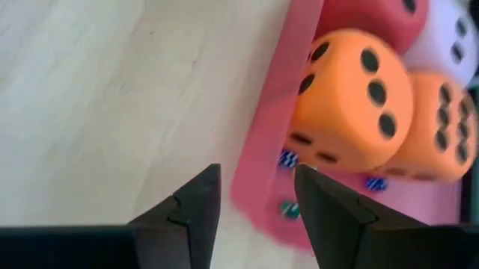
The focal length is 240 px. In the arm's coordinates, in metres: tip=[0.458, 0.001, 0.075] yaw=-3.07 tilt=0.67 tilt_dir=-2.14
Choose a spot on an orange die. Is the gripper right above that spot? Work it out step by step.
Orange die: pixel (353, 115)
Where the gripper would land: (204, 174)
Gap right in the picture ≈ 0.071 m
Gap up in the picture ≈ 0.036 m
Picture right, in the arm's axes = (cos(yaw), sin(yaw)) = (cos(-3.07), sin(-3.07)) = (-0.997, -0.072)
Picture up, in the arm's axes = (-sin(yaw), cos(yaw)) = (0.072, -0.997)
Move = gap right × picture right + gap up × picture up = 0.071 × (-0.997, -0.072) + 0.036 × (0.072, -0.997) = (-0.068, -0.041) m
Goal = tip + move = (0.458, 0.001) + (-0.068, -0.041) = (0.390, -0.040) m
Length of the move = √((-0.068)² + (-0.041)²) = 0.079 m
Lined up (within 0.02 m)? 0.079 ≥ 0.02, so no
